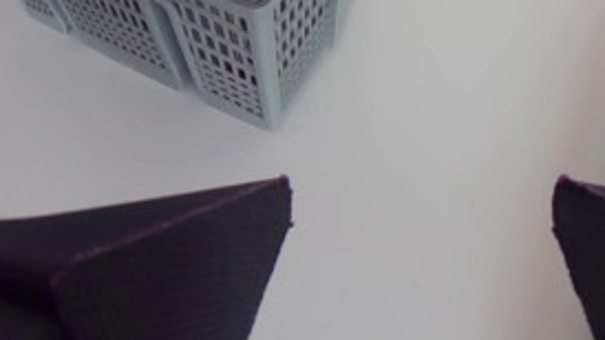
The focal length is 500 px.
**Need depth of the spot at (x=367, y=85) from the camera.
[A] 0.29 metres
[B] 0.64 metres
[C] 0.13 metres**
A

**I need to know which of the grey basket @ (x=142, y=9) and the spot at (x=78, y=186) is farther from the camera.
[A] the grey basket @ (x=142, y=9)
[B] the spot at (x=78, y=186)**
B

**distance the grey basket @ (x=142, y=9) and the spot at (x=367, y=85)
[A] 0.29 metres
[B] 0.60 metres
[C] 0.07 metres
[D] 0.14 metres**
D

